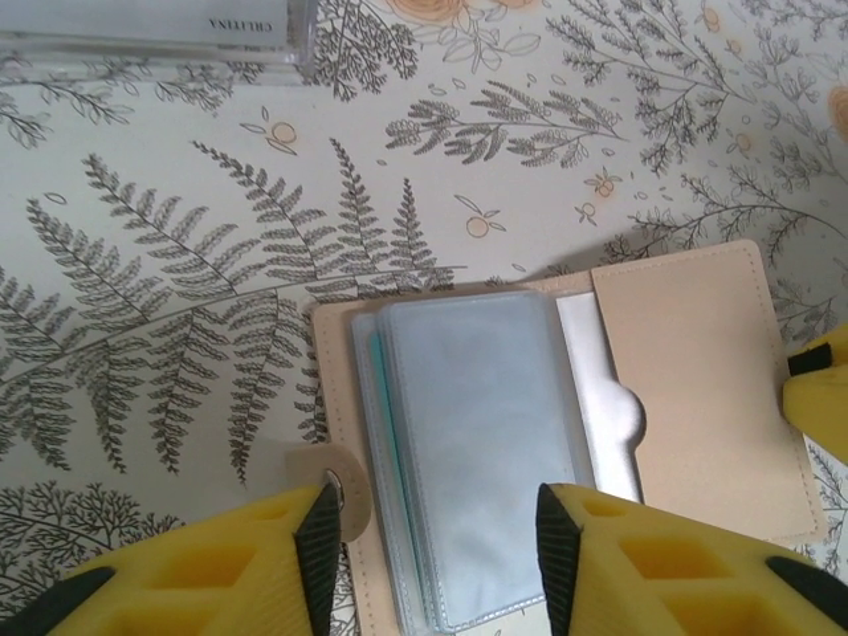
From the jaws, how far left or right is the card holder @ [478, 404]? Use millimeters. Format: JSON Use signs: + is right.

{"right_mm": 14}

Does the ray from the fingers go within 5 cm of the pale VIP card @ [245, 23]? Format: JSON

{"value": false}

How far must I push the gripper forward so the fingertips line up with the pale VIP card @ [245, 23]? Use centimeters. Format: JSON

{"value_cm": 11.1}

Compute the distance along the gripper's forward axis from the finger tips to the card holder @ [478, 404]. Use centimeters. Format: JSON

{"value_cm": 6.7}

